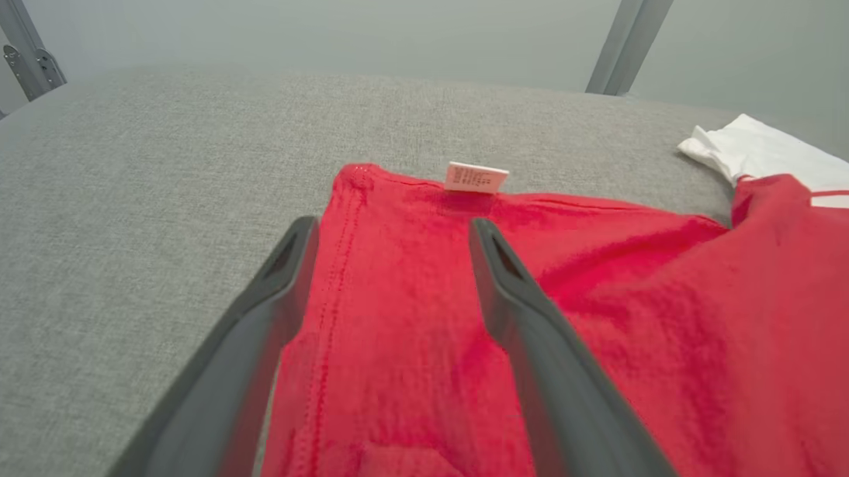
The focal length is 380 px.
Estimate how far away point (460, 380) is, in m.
0.132
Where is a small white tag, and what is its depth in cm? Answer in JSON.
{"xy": [476, 177], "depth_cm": 18.6}
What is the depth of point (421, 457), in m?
0.114
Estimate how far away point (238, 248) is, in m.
0.176
